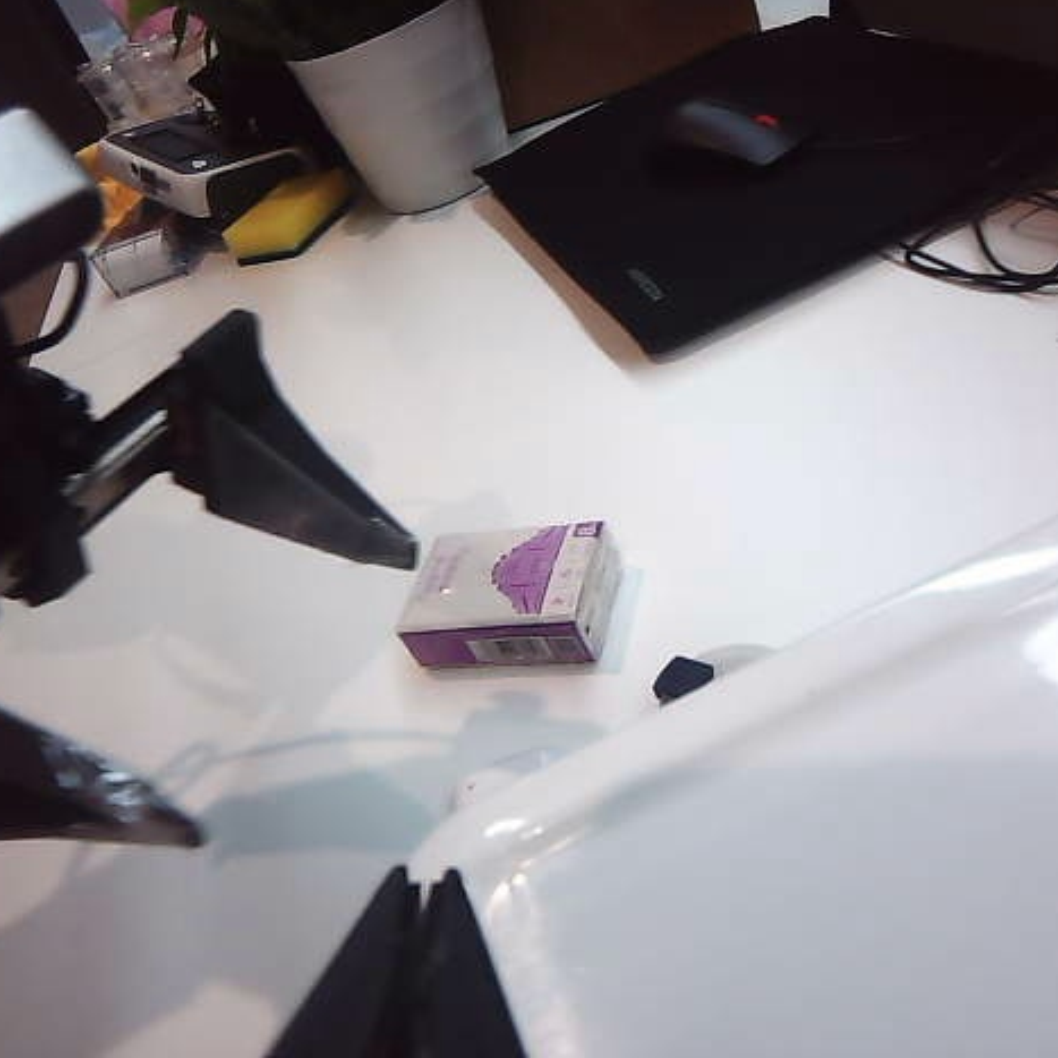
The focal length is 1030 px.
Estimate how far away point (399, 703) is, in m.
0.401
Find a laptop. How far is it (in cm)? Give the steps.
Location: (807, 152)
Opposite edges: (557, 265), (1006, 59)
Apparent size = √((1006 - 557)² + (265 - 59)²) = 494 px
Actual size ≈ 29.8 cm
Distance from the camera = focal length · actual size / apparent size = 1030 · 29.8 / 494 = 62.1 cm
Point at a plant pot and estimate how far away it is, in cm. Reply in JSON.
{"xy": [399, 82], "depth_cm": 78.0}
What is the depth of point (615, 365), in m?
0.548
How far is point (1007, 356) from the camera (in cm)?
44.2
